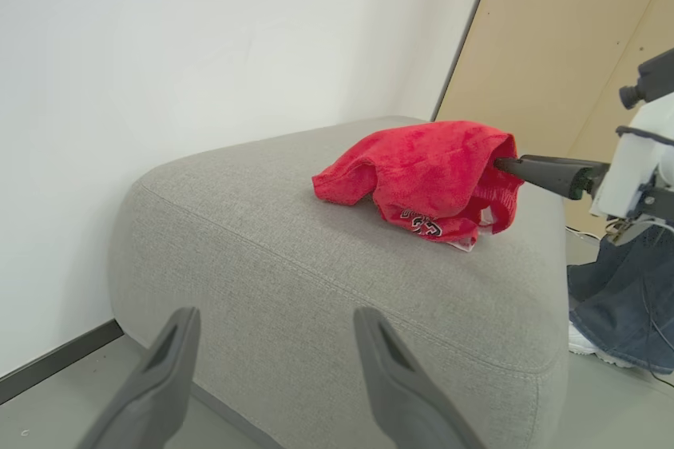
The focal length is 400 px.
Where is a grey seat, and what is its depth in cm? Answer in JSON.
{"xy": [333, 291], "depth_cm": 37.3}
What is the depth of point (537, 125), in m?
1.643
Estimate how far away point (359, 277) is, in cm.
37.4
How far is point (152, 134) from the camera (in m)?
0.560
